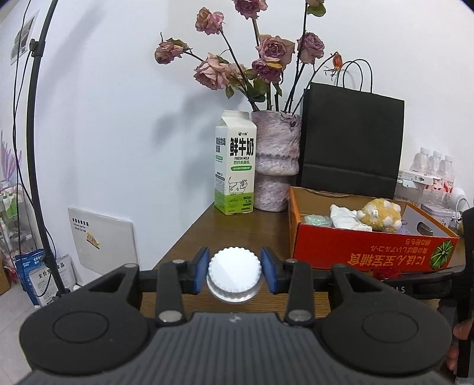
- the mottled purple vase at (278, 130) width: 10.1 centimeters
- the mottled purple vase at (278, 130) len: 23.6 centimeters
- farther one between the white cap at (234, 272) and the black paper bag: the black paper bag
